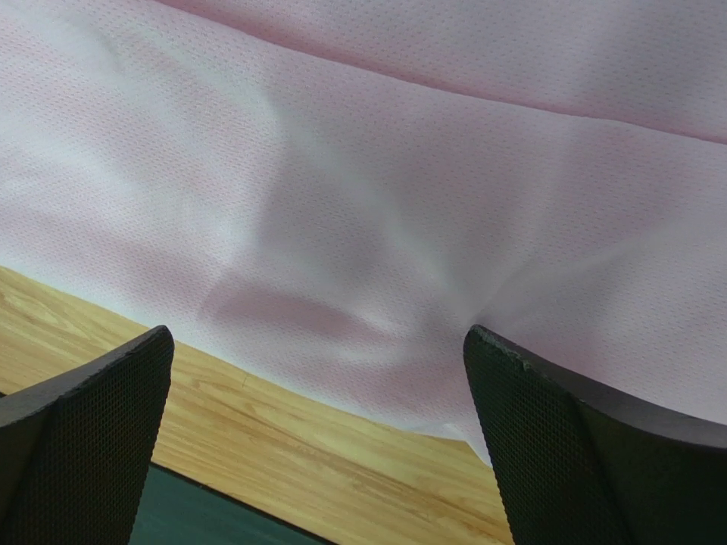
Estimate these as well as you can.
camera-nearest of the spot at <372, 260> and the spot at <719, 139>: the spot at <719, 139>
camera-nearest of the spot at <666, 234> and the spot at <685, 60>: the spot at <685, 60>
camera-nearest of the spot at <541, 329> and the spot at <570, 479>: the spot at <570, 479>
